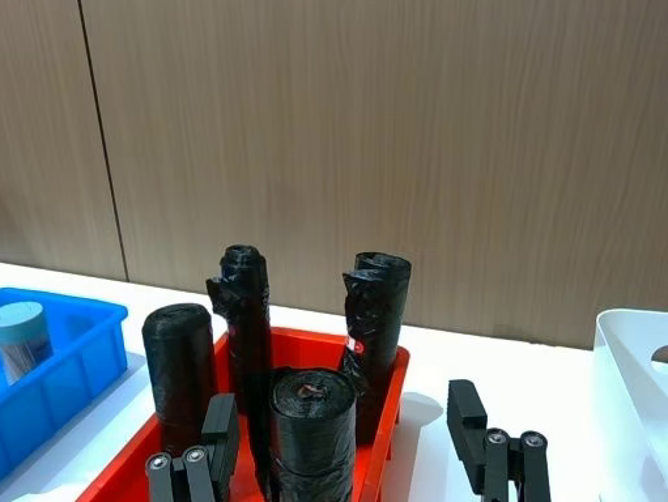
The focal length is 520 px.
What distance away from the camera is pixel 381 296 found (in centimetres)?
41.6

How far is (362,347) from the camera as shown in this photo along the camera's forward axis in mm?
433

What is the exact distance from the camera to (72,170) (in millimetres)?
725

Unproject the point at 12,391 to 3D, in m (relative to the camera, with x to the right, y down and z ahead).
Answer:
(-0.260, 0.114, 0.414)

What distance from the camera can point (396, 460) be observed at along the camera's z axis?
444 mm

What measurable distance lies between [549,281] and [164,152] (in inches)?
19.90

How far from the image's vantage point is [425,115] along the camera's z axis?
562 millimetres

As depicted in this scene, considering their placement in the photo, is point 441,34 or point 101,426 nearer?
point 101,426

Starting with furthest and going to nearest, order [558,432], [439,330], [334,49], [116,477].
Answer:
[439,330] → [334,49] → [558,432] → [116,477]

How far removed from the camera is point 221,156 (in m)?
0.649

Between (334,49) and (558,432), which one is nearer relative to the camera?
(558,432)

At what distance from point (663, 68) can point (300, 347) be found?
437 mm

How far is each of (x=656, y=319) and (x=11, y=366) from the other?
1.971 ft

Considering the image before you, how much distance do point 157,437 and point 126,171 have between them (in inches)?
17.10

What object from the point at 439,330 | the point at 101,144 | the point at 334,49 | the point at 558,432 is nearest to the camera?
the point at 558,432

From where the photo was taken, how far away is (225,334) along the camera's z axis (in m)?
0.494

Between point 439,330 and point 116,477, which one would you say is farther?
point 439,330

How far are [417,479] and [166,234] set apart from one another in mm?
470

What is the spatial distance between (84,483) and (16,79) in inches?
22.04

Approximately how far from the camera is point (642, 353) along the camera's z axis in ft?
1.475

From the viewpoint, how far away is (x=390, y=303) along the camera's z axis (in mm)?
420

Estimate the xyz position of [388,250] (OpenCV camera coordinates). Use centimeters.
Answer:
(6.7, -0.1, 63.1)

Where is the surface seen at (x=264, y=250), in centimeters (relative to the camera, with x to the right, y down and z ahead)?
(-9.1, -0.1, 68.1)
